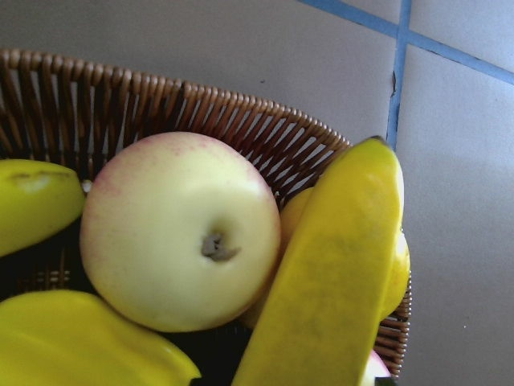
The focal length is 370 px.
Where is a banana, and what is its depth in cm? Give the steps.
Location: (42, 195)
Endpoints: (42, 161), (42, 240)
Span in the image = 240 − 161 = 79 px
Physical span ≈ 3.1 cm
Depth = focal length × physical span / span in the image = 370 × 3.1 / 79 = 14.5 cm
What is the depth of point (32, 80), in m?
0.14
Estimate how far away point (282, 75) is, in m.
0.23
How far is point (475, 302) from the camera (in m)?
0.33
